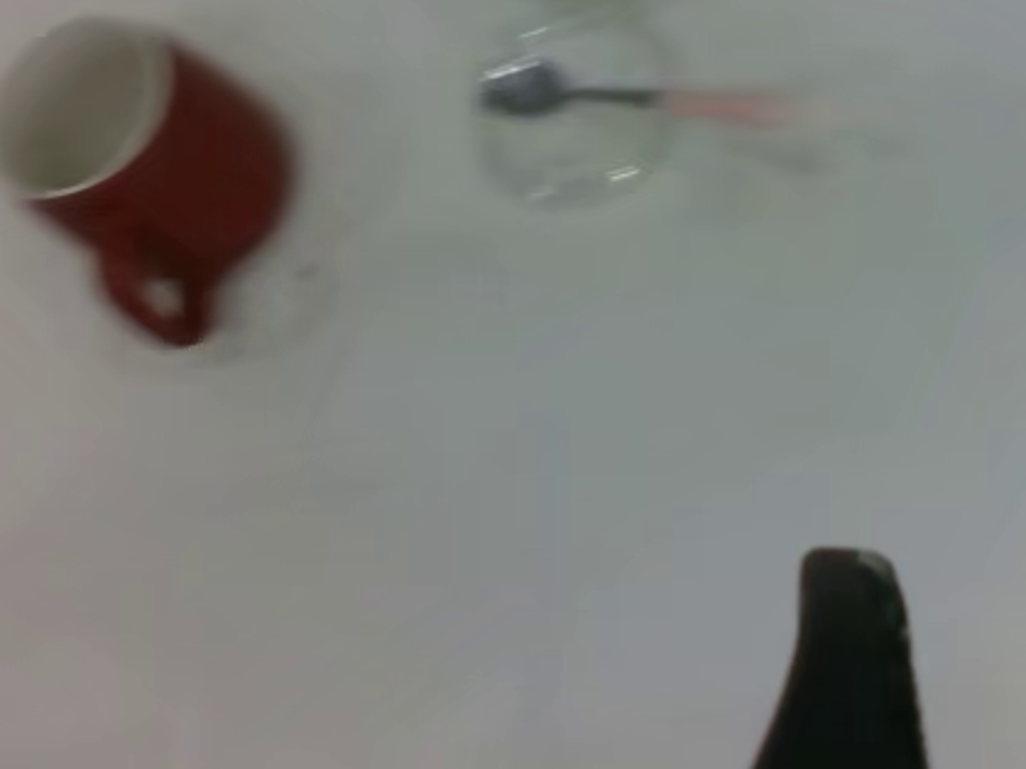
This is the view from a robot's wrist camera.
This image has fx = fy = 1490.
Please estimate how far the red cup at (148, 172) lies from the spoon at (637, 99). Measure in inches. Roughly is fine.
7
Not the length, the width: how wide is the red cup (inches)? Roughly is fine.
4
